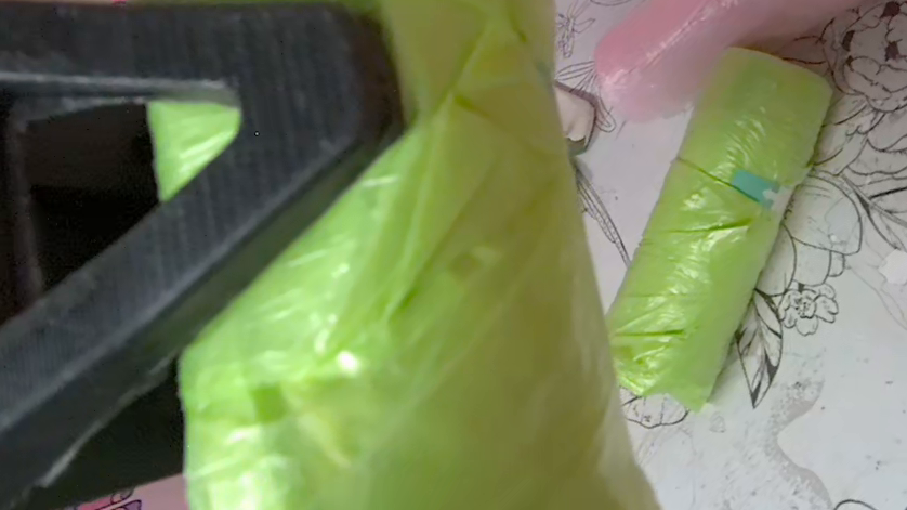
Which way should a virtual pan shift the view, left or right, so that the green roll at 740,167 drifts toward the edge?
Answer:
left
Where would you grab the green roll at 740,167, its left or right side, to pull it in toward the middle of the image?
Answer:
left
